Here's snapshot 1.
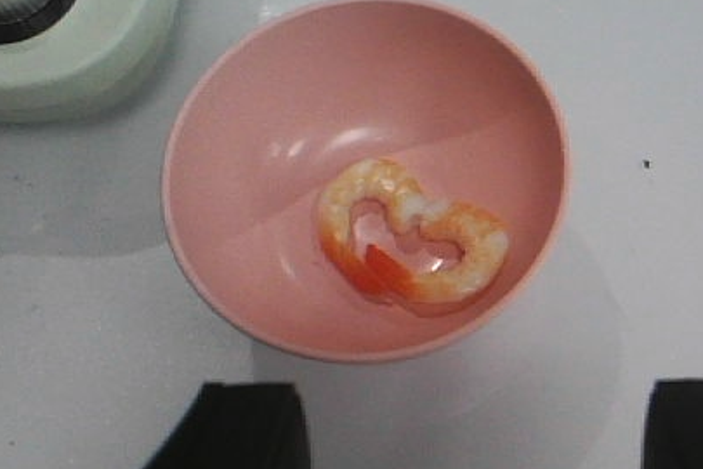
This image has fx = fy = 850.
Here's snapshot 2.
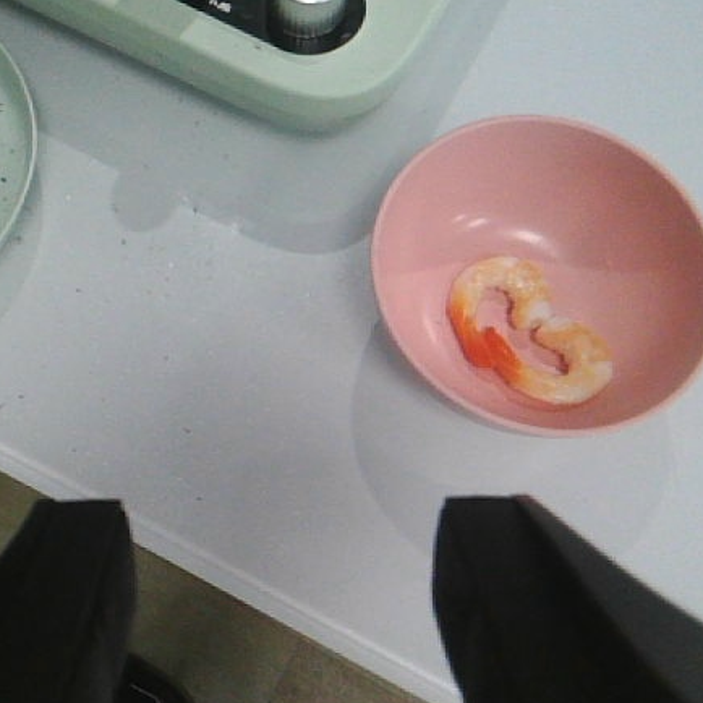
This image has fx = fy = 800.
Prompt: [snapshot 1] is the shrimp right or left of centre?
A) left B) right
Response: B) right

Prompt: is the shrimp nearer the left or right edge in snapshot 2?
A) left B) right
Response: B) right

